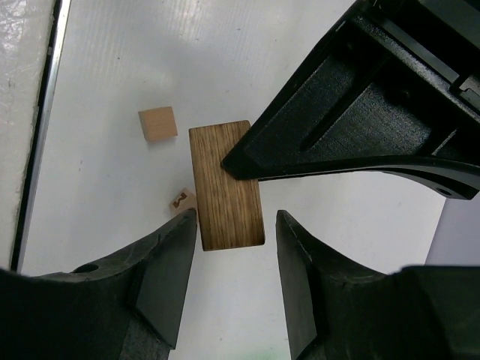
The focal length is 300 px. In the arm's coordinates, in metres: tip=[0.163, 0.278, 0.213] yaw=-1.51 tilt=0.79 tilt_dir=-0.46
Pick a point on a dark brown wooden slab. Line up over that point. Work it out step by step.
Dark brown wooden slab: pixel (225, 187)
Going straight down, the gripper lands at: (235, 215)
Error right in the image ≈ -0.006 m
Error up in the image ≈ 0.016 m
Image right, in the arm's axes = (cos(yaw), sin(yaw)) = (cos(-1.51), sin(-1.51)) = (0.061, -0.998)
Image up, in the arm's axes = (-sin(yaw), cos(yaw)) = (0.998, 0.061)
Move = error right * image right + error up * image up = -0.006 * (0.061, -0.998) + 0.016 * (0.998, 0.061) = (0.016, 0.007) m
New position = tip + move = (0.163, 0.278) + (0.016, 0.007) = (0.179, 0.285) m
Length of the move = sqrt(0.016^2 + 0.007^2) = 0.017 m
Lined up before moving (within 0.02 m)? 0.017 < 0.02, so yes
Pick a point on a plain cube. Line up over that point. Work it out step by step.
Plain cube: pixel (157, 123)
Going straight down, the gripper lands at: (235, 215)
Error right in the image ≈ -0.004 m
Error up in the image ≈ 0.042 m
Image right, in the arm's axes = (cos(yaw), sin(yaw)) = (cos(-1.51), sin(-1.51)) = (0.061, -0.998)
Image up, in the arm's axes = (-sin(yaw), cos(yaw)) = (0.998, 0.061)
Move = error right * image right + error up * image up = -0.004 * (0.061, -0.998) + 0.042 * (0.998, 0.061) = (0.042, 0.007) m
New position = tip + move = (0.163, 0.278) + (0.042, 0.007) = (0.205, 0.285) m
Length of the move = sqrt(0.042^2 + 0.007^2) = 0.043 m
Lined up before moving (within 0.02 m)? 0.043 >= 0.02, so no
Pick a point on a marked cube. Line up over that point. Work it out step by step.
Marked cube: pixel (181, 199)
Going straight down, the gripper lands at: (235, 215)
Error right in the image ≈ 0.020 m, ignoring height (the point only appears left of the landing spot because of the viewpoint)
Error up in the image ≈ -0.044 m, ignoring height (the point only appears above the landing spot because of the viewpoint)
Image right, in the arm's axes = (cos(yaw), sin(yaw)) = (cos(-1.51), sin(-1.51)) = (0.061, -0.998)
Image up, in the arm's axes = (-sin(yaw), cos(yaw)) = (0.998, 0.061)
Move = error right * image right + error up * image up = 0.020 * (0.061, -0.998) + (-0.044) * (0.998, 0.061) = (-0.043, -0.023) m
New position = tip + move = (0.163, 0.278) + (-0.043, -0.023) = (0.120, 0.255) m
Length of the move = sqrt((-0.043)^2 + (-0.023)^2) = 0.049 m
Lined up before moving (within 0.02 m)? 0.049 >= 0.02, so no
